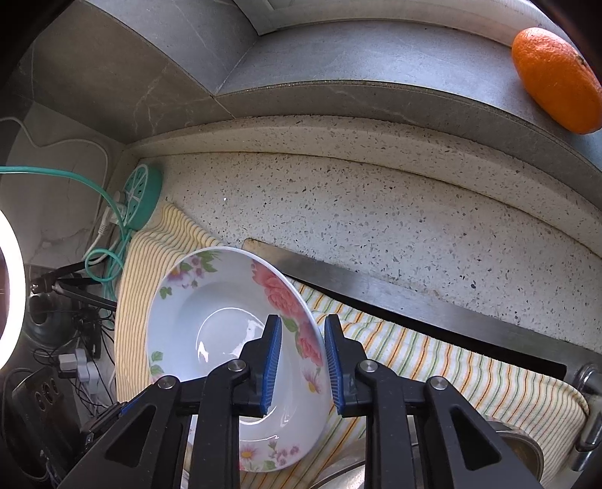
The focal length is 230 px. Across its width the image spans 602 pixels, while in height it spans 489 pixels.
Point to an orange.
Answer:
[557,79]

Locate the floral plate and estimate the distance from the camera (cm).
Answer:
(211,339), 18.4 cm

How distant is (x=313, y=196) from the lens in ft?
0.681

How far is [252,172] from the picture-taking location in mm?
240

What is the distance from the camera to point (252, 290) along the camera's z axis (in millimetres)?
159

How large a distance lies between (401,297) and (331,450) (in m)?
0.131

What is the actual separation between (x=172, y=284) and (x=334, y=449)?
0.189 meters

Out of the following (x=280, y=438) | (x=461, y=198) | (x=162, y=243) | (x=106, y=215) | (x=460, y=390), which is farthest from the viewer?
(x=106, y=215)

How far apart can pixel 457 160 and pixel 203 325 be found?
24.3 cm

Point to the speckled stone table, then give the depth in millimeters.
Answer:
(376, 211), 183 millimeters

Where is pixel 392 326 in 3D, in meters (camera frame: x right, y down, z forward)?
(0.067, 0.048, 0.160)

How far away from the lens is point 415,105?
4.37 inches

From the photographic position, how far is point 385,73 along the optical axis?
105 mm

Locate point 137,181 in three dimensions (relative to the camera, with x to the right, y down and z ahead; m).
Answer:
(-0.277, -0.136, 0.305)

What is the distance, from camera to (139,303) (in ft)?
0.788

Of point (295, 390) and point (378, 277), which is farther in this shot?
point (378, 277)

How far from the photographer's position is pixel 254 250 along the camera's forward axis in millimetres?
220

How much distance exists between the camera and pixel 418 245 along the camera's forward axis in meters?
0.167

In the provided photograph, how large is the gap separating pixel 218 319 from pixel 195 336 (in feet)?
0.109

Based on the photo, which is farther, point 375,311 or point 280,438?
point 375,311
